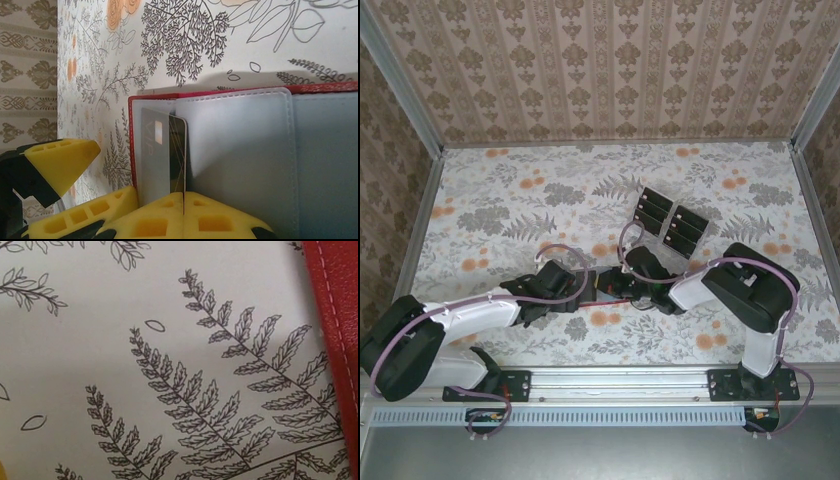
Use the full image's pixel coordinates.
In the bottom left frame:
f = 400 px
**Question:** How far is the red card holder seen at (356, 339) displaced sideways from the gripper fingers? Answer in a sentence.
**Answer:** For the fingers to line up with the red card holder seen at (356, 339), the hand should shift 1.4 inches to the right.

**Question:** How far away does the red card holder seen at (356, 339) sit from the point where this was shot? Answer in a sentence.
**Answer:** The estimated depth of the red card holder seen at (356, 339) from the camera is 3.7 inches.

